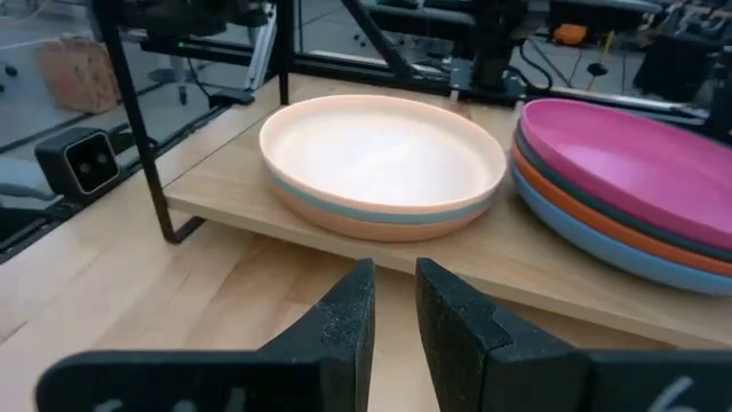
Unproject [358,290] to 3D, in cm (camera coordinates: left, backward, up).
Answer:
(0.1, -8.3, -1.9)

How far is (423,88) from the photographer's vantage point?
601 millimetres

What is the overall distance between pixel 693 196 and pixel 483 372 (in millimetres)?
292

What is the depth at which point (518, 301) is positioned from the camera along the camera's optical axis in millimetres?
219

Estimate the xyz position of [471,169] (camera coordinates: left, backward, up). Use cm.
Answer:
(-8.7, -30.0, 3.0)

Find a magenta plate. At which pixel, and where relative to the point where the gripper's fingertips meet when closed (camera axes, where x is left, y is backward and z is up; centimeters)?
[641,166], offset (-20.7, -17.9, 5.0)

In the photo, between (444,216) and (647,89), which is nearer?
(444,216)

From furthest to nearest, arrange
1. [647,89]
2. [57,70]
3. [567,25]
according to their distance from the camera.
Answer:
[647,89], [57,70], [567,25]

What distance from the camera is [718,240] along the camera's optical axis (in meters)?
0.179

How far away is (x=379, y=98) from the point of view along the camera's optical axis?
1.206ft

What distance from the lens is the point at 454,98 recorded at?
0.583 m

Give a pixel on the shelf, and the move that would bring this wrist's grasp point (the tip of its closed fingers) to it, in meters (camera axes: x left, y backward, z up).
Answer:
(503, 245), offset (-0.082, -0.136, -0.007)

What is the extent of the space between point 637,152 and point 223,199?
0.327 metres

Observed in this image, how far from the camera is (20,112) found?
1.994 meters

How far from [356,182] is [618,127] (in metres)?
0.233

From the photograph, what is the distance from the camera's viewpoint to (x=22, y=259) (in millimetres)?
247

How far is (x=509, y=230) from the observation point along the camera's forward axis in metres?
0.258

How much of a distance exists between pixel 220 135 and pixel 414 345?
31.4 cm

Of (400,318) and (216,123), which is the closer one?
(400,318)

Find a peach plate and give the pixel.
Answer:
[383, 155]
